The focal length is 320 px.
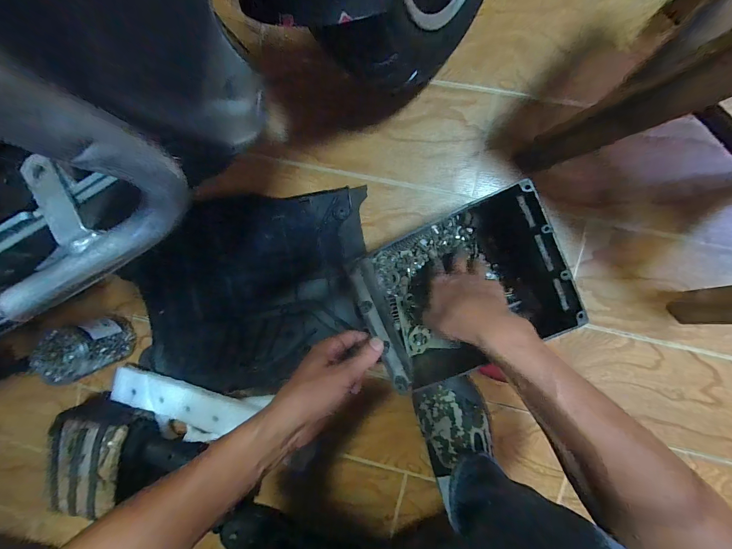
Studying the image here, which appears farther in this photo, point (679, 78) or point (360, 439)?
point (360, 439)

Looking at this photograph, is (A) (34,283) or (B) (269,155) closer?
(A) (34,283)

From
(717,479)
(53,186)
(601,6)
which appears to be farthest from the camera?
(717,479)

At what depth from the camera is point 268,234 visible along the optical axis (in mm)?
505

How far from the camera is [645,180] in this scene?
1.389ft

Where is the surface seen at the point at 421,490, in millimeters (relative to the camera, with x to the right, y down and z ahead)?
(91, 350, 521)

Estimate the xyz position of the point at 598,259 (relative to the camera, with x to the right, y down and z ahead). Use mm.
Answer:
(334, -22, 460)

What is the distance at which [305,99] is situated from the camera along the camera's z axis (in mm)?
441

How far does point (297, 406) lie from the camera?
0.973 feet

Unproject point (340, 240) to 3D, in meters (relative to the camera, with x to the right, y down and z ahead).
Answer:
(-0.039, -0.052, 0.494)

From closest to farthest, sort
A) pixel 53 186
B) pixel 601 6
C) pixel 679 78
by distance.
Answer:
pixel 53 186
pixel 679 78
pixel 601 6

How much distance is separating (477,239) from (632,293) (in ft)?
0.749

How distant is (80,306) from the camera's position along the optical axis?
0.531m

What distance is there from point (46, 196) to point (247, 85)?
0.509ft

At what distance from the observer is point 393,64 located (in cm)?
32.2

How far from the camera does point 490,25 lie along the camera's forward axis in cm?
44.8

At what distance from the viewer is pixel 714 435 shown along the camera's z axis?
1.526 ft

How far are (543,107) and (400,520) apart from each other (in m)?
0.671

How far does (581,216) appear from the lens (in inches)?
17.74

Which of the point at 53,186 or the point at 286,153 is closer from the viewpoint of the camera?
the point at 53,186

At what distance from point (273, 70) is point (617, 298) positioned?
58.0cm
